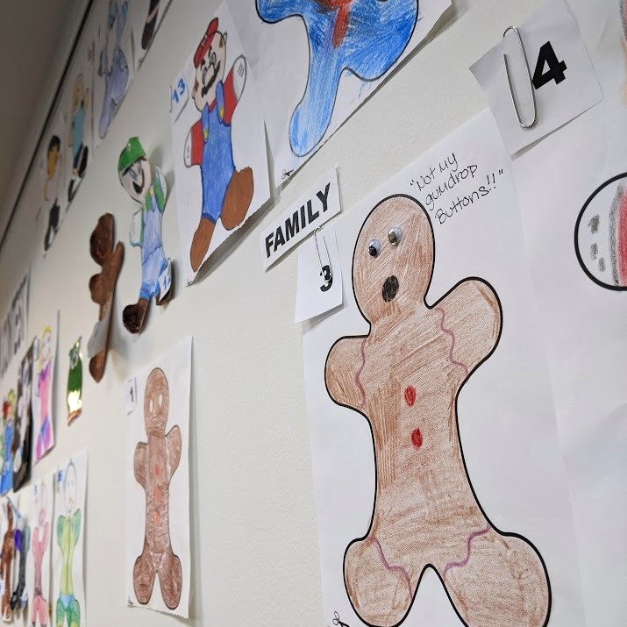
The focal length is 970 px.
**For the drawing of a person seen at <216, 142> and the point at <402, 152>, which is farther from the camera?
A. the drawing of a person seen at <216, 142>
B. the point at <402, 152>**
A

**Please compare the point at <324, 55> and the luigi drawing seen at <146, 230> and say which is nearer to the camera.
A. the luigi drawing seen at <146, 230>
B. the point at <324, 55>**
B

**For this image, determine the depth of the small gingerbread man drawing seen at <157, 496>.
A. 99 cm
B. 157 cm**
A

**The point at <378, 322> and the white paper sheet seen at <158, 485>: which is further from the camera?
A. the point at <378, 322>
B. the white paper sheet seen at <158, 485>**
B

**distance the white paper sheet seen at <158, 485> and the luigi drawing seen at <146, 230>
A. 30 cm
B. 16 cm**
A

**What distance separates the point at <590, 304> from the camera?
A. 59 cm
B. 274 cm
C. 590 cm
D. 127 cm**
A

**what's the real distance the drawing of a person seen at <216, 142> to the small gingerbread man drawing seen at <157, 496>
A. 104 cm
B. 36 cm
C. 61 cm
D. 21 cm**
B

